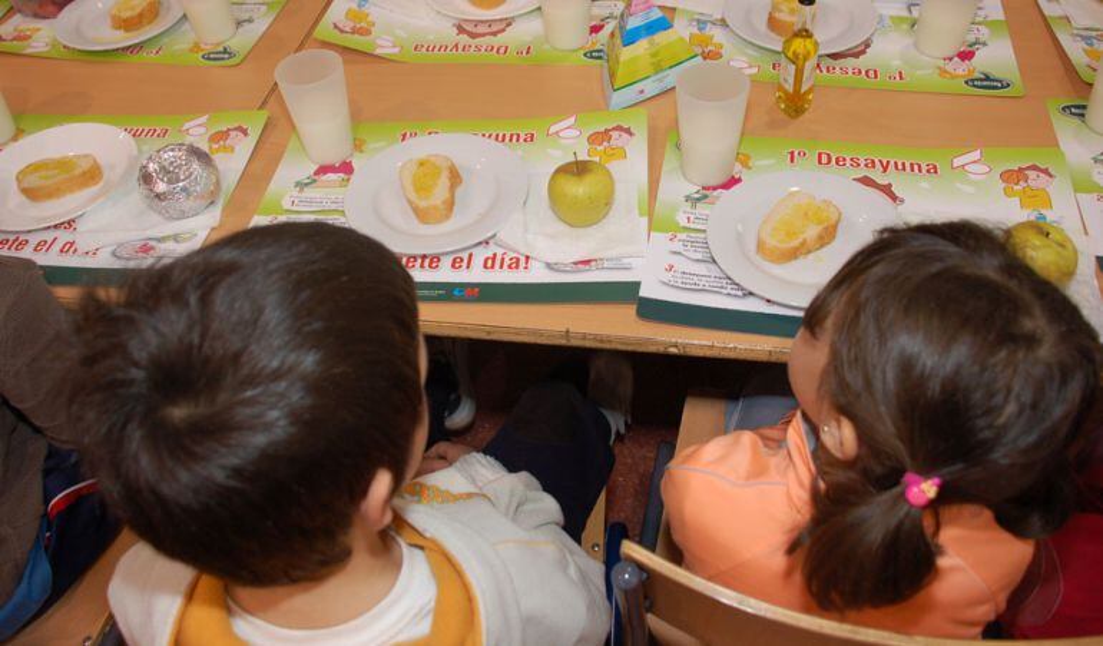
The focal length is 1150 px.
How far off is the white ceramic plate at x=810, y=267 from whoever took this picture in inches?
approximately 40.5 in

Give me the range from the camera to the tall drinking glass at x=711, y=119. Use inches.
approximately 41.6 in

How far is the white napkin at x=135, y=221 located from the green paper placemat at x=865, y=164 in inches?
approximately 28.3 in

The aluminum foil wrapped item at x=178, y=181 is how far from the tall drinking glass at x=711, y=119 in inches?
approximately 20.1 in

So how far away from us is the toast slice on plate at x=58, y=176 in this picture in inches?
approximately 45.4 in

